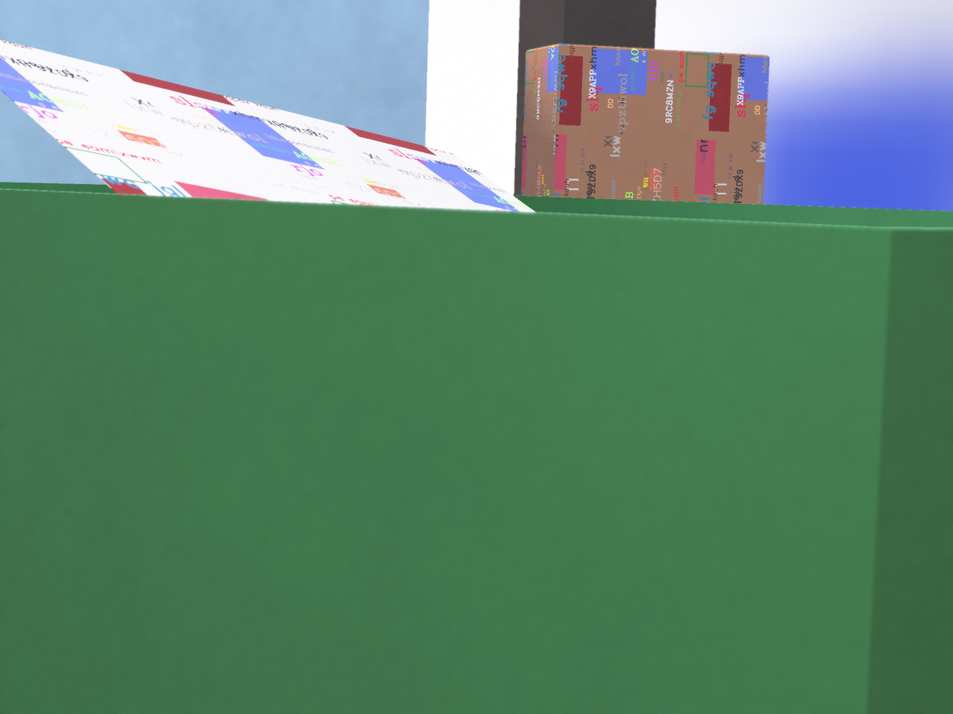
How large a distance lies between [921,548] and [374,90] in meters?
0.855

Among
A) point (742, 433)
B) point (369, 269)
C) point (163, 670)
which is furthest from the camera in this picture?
point (163, 670)

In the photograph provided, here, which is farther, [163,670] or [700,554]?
[163,670]

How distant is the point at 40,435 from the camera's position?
33.7 centimetres

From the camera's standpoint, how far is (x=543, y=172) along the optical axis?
0.758 metres

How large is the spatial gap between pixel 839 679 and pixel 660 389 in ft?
0.140

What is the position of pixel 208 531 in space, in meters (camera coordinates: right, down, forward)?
(-0.045, 0.029, 0.300)

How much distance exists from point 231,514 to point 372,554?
0.035 meters

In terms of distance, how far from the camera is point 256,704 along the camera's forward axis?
0.292 m

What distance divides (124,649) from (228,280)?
74 millimetres

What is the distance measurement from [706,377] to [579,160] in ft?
1.748

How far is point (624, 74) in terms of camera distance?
0.750m

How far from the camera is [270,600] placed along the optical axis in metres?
0.288

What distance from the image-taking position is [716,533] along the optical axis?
22.2 cm

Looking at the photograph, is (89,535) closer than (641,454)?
No

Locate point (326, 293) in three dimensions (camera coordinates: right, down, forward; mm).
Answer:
(-23, -10, 275)

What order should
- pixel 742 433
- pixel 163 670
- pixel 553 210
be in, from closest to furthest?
pixel 742 433 < pixel 163 670 < pixel 553 210

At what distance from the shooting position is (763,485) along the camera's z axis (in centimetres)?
21.7

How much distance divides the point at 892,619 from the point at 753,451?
0.026 m

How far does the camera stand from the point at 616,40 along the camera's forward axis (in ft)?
8.193

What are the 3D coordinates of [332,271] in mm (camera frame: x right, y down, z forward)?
(-22, -13, 273)

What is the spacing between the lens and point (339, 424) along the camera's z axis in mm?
274

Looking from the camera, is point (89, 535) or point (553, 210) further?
point (553, 210)
